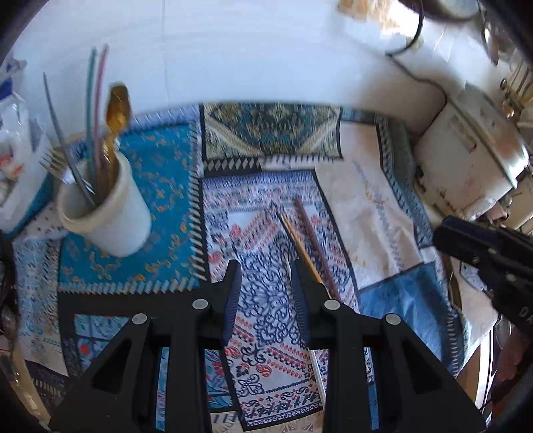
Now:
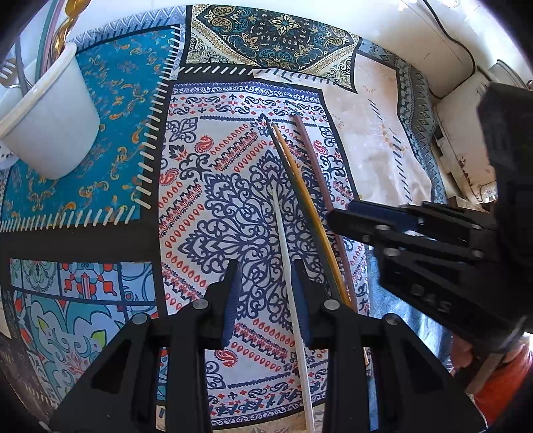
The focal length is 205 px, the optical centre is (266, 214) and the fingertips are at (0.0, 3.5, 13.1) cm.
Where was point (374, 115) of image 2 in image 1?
[358, 177]
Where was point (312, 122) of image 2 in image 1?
[309, 200]
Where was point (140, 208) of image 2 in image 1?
[198, 280]
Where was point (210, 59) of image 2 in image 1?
[225, 153]
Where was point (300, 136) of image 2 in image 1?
[300, 215]
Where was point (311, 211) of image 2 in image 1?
[312, 270]
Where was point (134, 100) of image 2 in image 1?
[174, 194]
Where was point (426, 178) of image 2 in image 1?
[407, 219]
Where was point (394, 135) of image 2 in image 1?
[376, 191]
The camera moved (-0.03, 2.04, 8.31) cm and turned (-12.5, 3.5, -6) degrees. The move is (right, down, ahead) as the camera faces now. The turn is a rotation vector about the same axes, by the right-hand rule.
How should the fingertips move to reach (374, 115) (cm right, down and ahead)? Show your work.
Same point in image 1: (358, 177)
Lens distortion: too large to triangulate
Estimated depth ≈ 23.7 cm
Right of the camera ≈ 15.2 cm
Down from the camera ≈ -14.1 cm
From the fingertips = (right, down, depth) − fingertips = (15.2, -14.1, 23.7) − (0.0, 3.5, 13.1) = (15.2, -17.6, 10.6) cm
Would the fingertips close on that exact spot? no
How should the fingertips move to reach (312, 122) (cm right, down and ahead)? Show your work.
Same point in image 1: (309, 200)
Lens distortion: too large to triangulate
Estimated depth ≈ 19.6 cm
Right of the camera ≈ 4.8 cm
Down from the camera ≈ -9.8 cm
From the fingertips = (right, down, depth) − fingertips = (4.8, -9.8, 19.6) − (0.0, 3.5, 13.1) = (4.8, -13.3, 6.5) cm
Would the fingertips close on that exact spot? no
